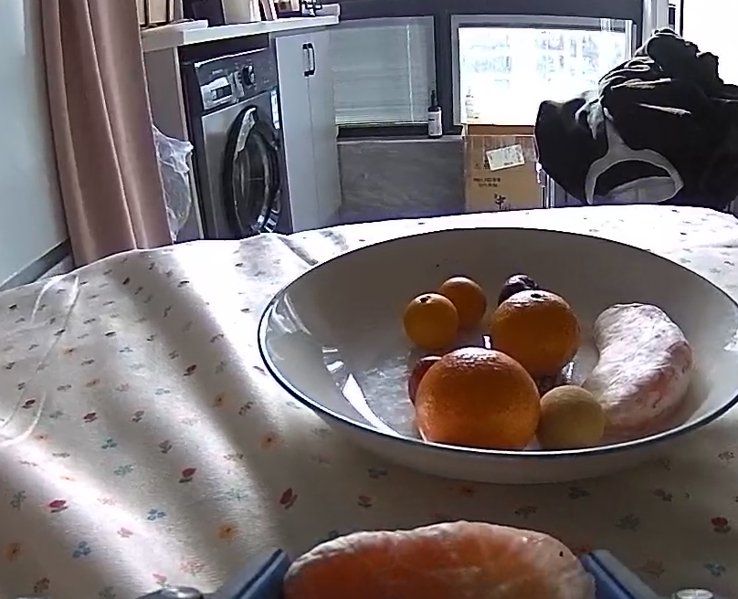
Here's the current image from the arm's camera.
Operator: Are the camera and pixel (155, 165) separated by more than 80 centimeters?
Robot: yes
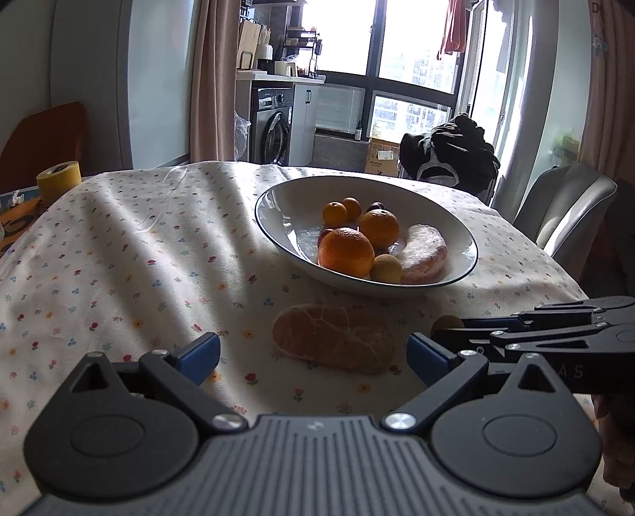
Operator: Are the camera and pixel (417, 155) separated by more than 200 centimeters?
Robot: no
